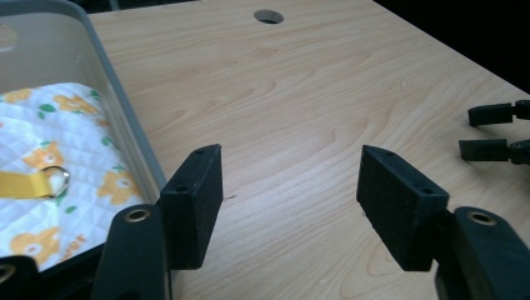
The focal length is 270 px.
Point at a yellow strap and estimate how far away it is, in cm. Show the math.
Pixel: (24, 185)
Edges: (35, 173), (35, 198)
Span in pixels = 198 − 173 = 25 px
Real span ≈ 1.7 cm
Depth = focal length × real span / span in pixels = 270 × 1.7 / 25 = 18.4 cm
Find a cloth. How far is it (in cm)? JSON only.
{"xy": [69, 155], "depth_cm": 19.6}
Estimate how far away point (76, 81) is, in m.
0.27
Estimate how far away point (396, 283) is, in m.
0.21
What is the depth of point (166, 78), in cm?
31.6
